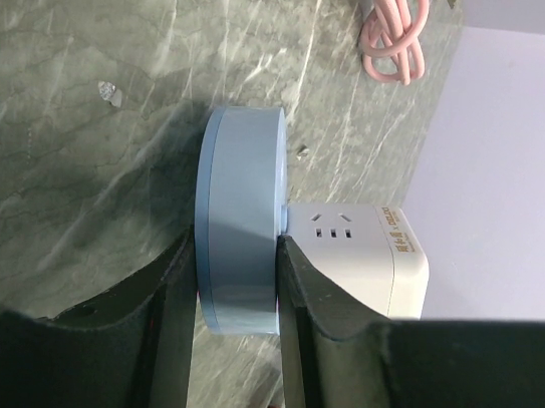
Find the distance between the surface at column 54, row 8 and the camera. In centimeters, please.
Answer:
about 10.8 cm
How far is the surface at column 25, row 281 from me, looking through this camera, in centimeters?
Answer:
about 12.9 cm
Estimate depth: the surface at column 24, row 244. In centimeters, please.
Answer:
about 12.5 cm
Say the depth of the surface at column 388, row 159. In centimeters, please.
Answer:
about 56.5 cm
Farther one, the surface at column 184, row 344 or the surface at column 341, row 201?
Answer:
the surface at column 341, row 201
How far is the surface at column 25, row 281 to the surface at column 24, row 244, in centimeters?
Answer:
about 1.4 cm
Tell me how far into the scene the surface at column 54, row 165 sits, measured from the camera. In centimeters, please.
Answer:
about 12.4 cm
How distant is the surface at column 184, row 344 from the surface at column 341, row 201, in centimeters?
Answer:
about 33.3 cm
